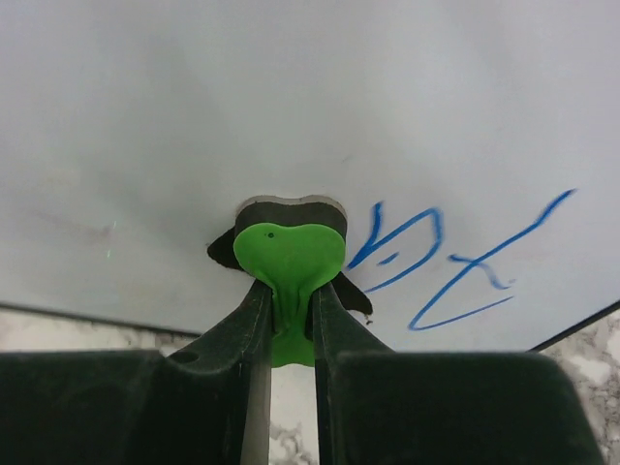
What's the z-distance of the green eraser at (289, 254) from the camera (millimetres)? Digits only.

118

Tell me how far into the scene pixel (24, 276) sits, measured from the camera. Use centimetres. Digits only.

17.0

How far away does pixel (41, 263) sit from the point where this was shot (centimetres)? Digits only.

16.4

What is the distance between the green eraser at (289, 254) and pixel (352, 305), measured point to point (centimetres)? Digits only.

5.9

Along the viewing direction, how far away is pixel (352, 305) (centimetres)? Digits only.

16.6

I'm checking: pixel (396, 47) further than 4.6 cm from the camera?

yes

